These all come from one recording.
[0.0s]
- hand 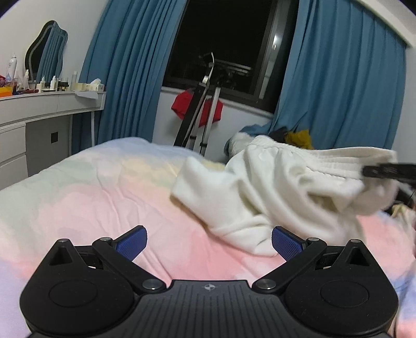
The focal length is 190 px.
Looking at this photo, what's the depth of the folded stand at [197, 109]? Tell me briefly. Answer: Approximately 2.9 ft.
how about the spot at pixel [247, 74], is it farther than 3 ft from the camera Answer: Yes
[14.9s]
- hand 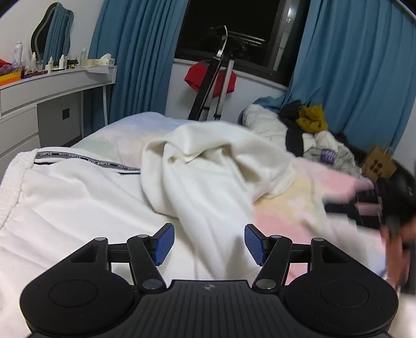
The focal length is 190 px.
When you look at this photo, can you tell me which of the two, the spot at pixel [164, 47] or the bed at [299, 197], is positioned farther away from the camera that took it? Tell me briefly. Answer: Probably the spot at pixel [164, 47].
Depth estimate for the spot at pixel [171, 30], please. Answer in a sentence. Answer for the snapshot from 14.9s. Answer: The camera is 4.0 ft from the spot at pixel [171, 30].
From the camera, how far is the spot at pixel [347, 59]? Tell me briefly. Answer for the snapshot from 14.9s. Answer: Somewhere near 3.6 ft.
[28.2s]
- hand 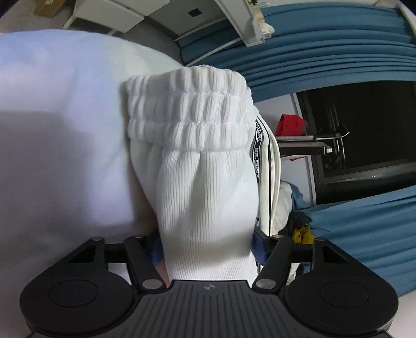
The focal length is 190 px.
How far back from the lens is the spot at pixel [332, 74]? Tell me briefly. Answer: 3.8 ft or so.
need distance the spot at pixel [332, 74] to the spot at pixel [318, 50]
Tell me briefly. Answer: approx 0.8 ft
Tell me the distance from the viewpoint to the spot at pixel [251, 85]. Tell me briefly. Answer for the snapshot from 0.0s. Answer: Estimated at 5.2 ft.
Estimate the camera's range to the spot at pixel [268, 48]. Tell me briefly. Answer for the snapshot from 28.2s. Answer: Roughly 4.3 ft from the viewpoint.
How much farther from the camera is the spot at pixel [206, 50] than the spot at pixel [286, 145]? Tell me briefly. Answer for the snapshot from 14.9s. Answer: By about 1.3 ft.
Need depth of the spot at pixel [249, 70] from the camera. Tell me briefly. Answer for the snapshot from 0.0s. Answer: 5.0 ft, roughly.
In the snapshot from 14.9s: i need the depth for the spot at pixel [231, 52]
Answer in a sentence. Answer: Its depth is about 3.5 ft.
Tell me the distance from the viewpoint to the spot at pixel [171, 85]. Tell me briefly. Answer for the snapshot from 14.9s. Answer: Roughly 5.1 ft.
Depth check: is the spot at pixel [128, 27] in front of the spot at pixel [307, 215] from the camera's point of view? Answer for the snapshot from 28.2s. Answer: Yes
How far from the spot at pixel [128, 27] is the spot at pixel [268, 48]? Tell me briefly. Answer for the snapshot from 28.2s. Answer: About 3.7 ft apart.
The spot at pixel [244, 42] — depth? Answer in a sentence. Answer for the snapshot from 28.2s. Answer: Its depth is about 4.0 ft.
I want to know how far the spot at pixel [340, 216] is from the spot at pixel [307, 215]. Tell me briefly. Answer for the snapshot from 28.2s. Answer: About 1.0 ft, straight-line.
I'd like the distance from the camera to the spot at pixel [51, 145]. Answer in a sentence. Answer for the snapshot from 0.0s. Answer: It's 4.3 ft away.
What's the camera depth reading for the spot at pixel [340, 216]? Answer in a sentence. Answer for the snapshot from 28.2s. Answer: It's roughly 4.4 ft from the lens.
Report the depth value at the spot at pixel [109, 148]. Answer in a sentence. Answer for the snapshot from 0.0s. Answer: The camera is 1.5 ft from the spot at pixel [109, 148].
